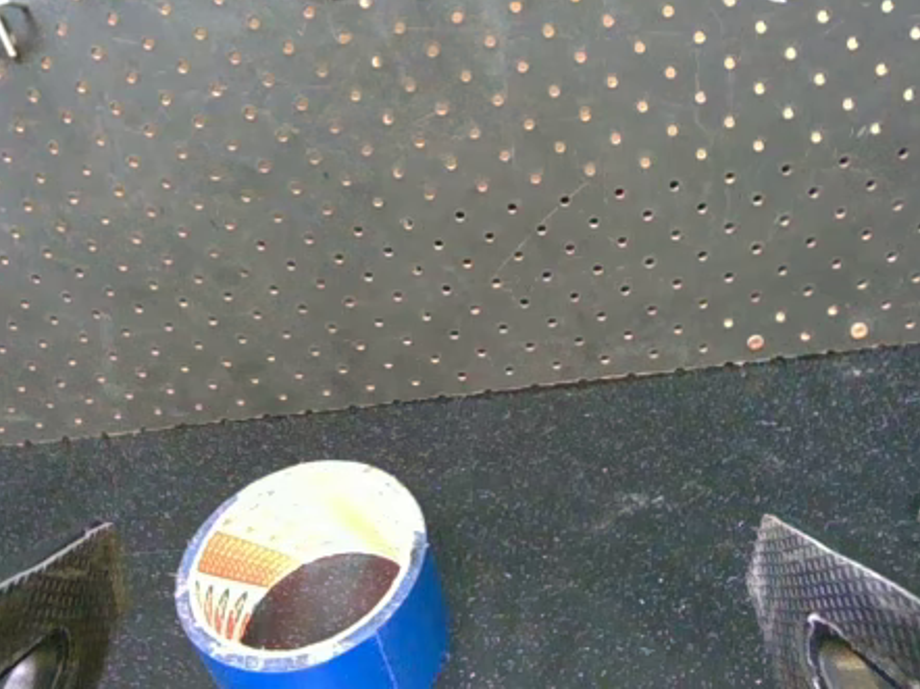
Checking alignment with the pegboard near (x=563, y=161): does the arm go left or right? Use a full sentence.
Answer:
To center on the pegboard, the arm must translate right.
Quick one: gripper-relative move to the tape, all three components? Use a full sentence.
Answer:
Reaching the tape means the fingers travel 5.4 cm left, 15.6 cm down and 11.3 cm forward.
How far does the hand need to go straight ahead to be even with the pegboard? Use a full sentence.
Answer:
Projected onto the approach axis, the distance from the fingertips to the pegboard comes to 24.1 cm.
